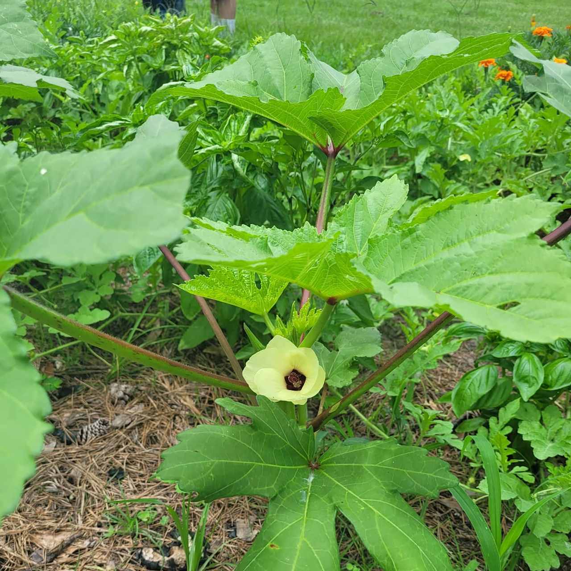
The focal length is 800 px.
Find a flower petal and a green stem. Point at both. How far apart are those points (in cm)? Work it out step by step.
Flower petal: pixel (261, 363), depth ≈ 64.6 cm
Green stem: pixel (118, 344), depth ≈ 60.8 cm
Offset in the image plane ≈ 10.8 cm
Depth offset = 64.6 - 60.8 = 3.8 cm
Total distance = √(offset in the image plane² + depth offset²) = √(10.8² + 3.8²) = 11.4 cm
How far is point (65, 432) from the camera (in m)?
0.915
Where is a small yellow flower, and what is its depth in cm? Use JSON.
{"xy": [285, 372], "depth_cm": 65.1}
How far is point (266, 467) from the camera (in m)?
0.646
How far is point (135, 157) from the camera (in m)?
0.467
